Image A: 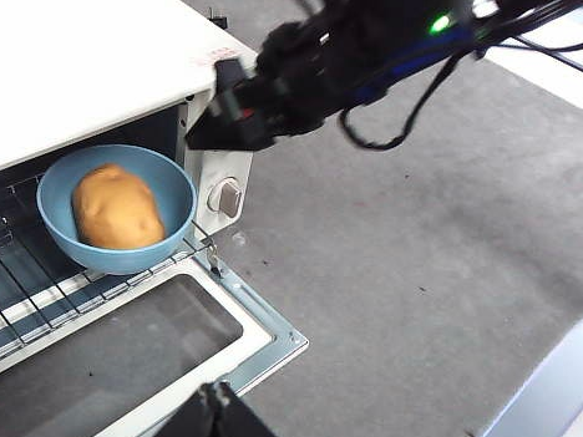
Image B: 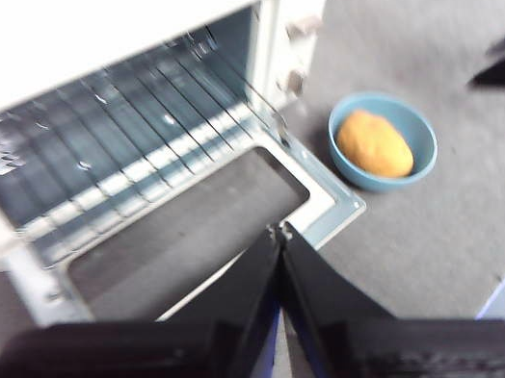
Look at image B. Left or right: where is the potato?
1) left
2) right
2) right
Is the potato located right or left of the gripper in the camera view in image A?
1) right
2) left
2) left
